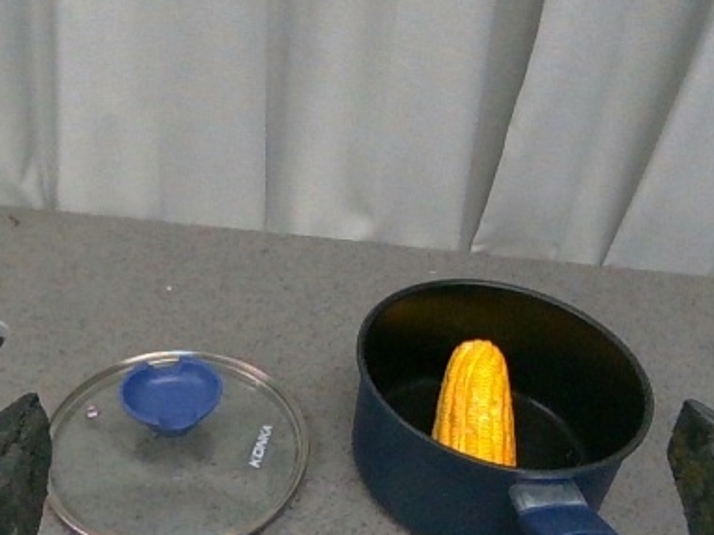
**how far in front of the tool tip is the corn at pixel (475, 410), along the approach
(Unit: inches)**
Around 10.2 inches to go.

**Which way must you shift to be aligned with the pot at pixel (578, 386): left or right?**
Confirmed: right.

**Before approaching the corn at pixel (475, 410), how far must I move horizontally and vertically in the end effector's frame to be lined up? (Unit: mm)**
The gripper should go 101 millimetres right and 211 millimetres down.

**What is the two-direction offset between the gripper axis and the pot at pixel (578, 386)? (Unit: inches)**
The alignment correction needed for the pot at pixel (578, 386) in the gripper frame is 7.3 inches right and 9.3 inches down.

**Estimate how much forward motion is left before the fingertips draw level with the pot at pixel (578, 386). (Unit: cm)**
Estimated 31.4 centimetres.

